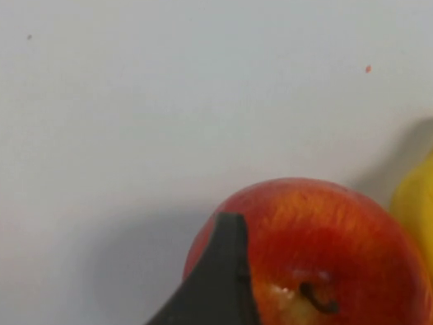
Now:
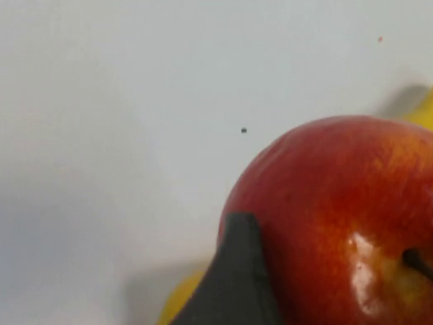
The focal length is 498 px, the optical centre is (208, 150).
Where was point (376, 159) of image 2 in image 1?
moved
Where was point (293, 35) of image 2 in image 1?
[264, 79]
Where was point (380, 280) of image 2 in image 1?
moved
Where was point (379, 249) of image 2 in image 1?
moved
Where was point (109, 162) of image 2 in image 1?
[62, 275]
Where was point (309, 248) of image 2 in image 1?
moved
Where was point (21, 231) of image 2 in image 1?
out of view
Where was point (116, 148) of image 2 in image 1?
[68, 257]
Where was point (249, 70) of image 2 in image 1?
[216, 132]
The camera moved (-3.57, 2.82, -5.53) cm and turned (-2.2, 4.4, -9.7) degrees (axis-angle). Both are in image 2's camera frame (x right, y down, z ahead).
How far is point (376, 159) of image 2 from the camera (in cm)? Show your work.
Same point in image 1: it moved, so can't triangulate
Depth ~ 9.4 cm
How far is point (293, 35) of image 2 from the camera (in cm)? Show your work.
Same point in image 1: (264, 79)
Lens distortion: small
With the camera's turn undone = (264, 79) rotated by (2.2, -4.4, 9.7) degrees = (239, 67)
Parallax in x = 239 - 293 = -54 px
Pixels from centre = 239 - 208 = 31 px
Depth = (focal length * move right - pixels from centre * move ahead) / parallax = (498 * (-3.57) - 31 * (-5.53)) / (-54) = (-1777.86 - (-171.43)) / (-54) = -1606.43 / (-54) = 29.7 cm
